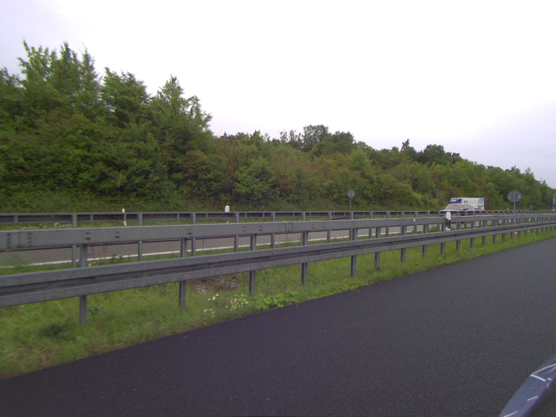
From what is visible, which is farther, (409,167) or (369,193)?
(409,167)

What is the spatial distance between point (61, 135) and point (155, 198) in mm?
6362

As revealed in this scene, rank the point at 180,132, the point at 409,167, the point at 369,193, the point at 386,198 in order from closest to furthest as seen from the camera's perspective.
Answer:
the point at 180,132, the point at 369,193, the point at 386,198, the point at 409,167

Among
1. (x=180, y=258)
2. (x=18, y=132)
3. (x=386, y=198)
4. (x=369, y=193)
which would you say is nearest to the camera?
(x=180, y=258)

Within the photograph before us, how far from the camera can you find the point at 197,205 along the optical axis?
24113 millimetres

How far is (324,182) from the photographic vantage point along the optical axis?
34390 mm

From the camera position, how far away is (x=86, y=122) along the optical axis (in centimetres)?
1914

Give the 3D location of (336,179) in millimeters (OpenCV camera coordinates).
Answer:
(6037, -2873, 35680)

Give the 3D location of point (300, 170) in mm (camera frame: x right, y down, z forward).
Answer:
(1976, -3329, 31390)

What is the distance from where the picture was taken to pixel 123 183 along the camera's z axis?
20.7 m

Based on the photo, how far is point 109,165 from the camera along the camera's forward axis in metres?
22.5

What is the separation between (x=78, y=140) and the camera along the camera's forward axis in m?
19.1

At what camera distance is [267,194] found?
28.4 metres

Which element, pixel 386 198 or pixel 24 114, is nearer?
pixel 24 114

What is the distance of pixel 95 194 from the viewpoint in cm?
1999

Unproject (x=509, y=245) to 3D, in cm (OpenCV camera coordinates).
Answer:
(879, 135, 1349)

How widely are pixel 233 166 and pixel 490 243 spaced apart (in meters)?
17.3

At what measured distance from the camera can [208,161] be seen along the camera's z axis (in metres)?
25.2

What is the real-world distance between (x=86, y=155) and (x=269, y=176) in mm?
14163

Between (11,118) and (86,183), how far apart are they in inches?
200

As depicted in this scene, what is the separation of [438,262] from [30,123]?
70.9 ft

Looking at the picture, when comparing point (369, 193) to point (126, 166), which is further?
point (369, 193)

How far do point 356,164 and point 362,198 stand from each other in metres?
4.53
